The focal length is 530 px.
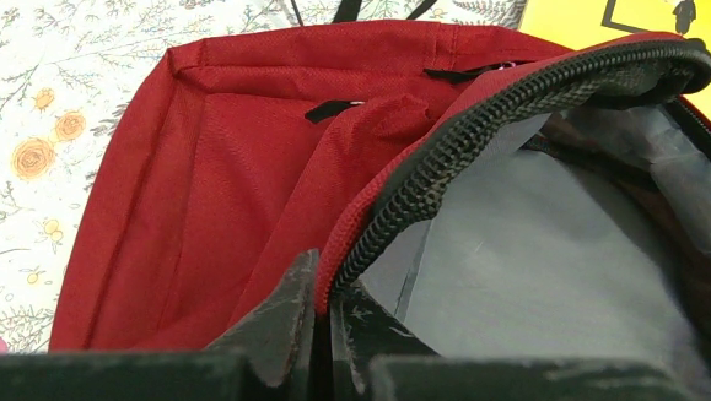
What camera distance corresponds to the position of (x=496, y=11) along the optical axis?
0.442 metres

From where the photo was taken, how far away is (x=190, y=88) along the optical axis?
1.221 feet

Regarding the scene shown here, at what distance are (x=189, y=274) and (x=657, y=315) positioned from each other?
284mm

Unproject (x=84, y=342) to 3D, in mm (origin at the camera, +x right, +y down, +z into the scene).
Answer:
(-172, 90, 325)

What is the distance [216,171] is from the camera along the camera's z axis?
354 mm

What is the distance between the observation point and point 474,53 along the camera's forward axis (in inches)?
13.12

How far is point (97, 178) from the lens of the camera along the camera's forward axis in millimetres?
352

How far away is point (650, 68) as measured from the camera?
139 millimetres

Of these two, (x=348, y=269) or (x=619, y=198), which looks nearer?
(x=348, y=269)

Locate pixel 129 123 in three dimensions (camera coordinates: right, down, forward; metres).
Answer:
(-0.158, -0.054, 0.360)

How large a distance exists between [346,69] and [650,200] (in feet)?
0.666

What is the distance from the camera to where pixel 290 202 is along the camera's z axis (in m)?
0.320

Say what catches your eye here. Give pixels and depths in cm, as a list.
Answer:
- bag (217, 167): 35.4 cm

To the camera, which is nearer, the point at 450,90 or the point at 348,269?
the point at 348,269

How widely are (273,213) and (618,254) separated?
21.1 cm

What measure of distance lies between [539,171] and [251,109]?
195 millimetres

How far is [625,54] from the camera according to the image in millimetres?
125

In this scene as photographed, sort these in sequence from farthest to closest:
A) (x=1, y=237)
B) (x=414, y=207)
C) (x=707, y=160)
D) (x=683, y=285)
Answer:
(x=1, y=237) → (x=683, y=285) → (x=707, y=160) → (x=414, y=207)
